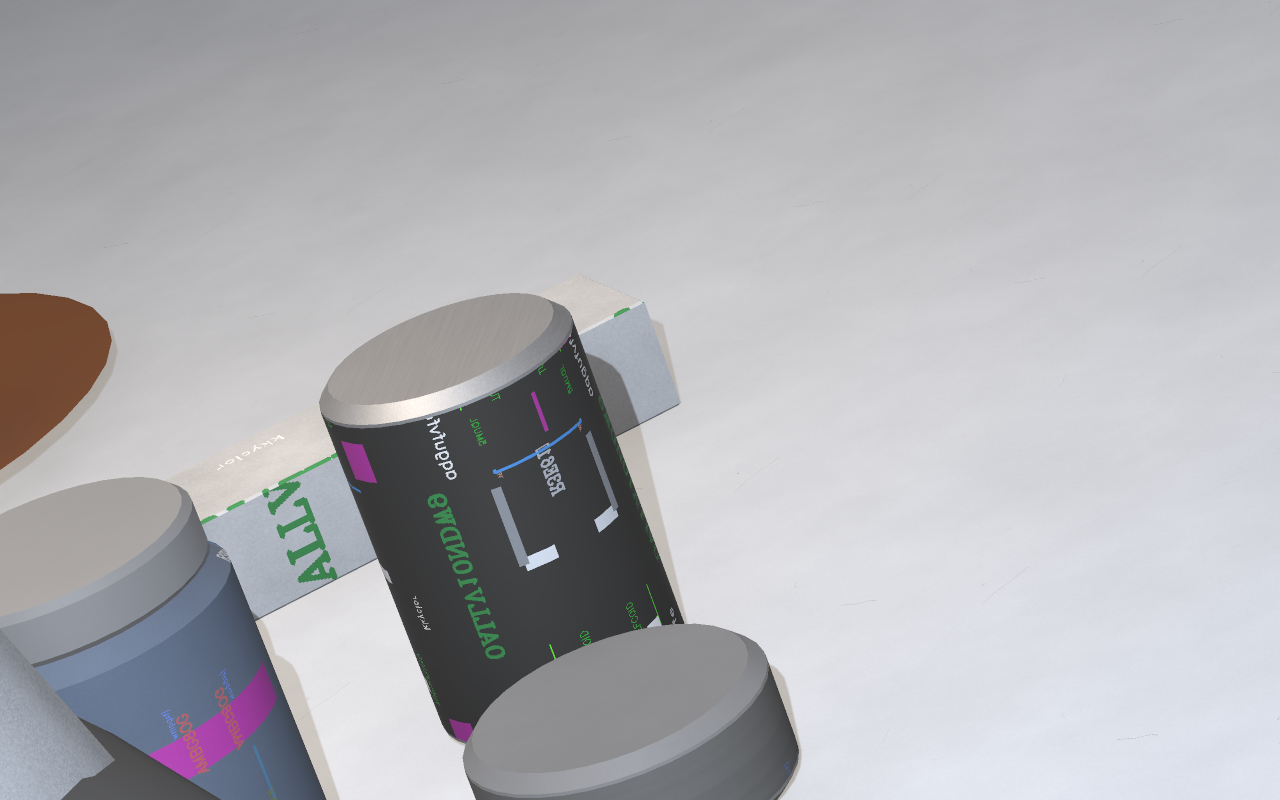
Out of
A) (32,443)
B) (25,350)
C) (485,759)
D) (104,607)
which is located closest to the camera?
(104,607)

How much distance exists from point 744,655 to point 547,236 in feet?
1.605

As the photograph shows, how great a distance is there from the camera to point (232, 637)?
1.262 meters

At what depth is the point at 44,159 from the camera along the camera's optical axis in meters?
2.132

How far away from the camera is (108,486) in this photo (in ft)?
4.244

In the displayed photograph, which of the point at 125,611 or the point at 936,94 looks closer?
the point at 125,611

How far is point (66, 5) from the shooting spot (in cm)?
234.5

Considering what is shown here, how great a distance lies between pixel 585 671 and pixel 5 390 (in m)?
0.514

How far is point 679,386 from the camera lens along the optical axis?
1660 millimetres

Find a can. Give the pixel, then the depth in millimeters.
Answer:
(493, 495), 1409 millimeters

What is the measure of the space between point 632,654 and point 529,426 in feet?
0.226

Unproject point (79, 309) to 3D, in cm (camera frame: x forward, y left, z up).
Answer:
(187.4, 20.2, 3.3)

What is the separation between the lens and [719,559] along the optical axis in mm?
1522

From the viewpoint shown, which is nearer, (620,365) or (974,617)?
(974,617)

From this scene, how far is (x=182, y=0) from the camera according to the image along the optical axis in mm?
2286

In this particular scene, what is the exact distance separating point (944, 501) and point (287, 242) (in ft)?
1.583

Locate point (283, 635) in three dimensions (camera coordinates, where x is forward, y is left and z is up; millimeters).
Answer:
(1580, 108, -72)

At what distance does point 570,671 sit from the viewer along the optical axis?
4.575ft
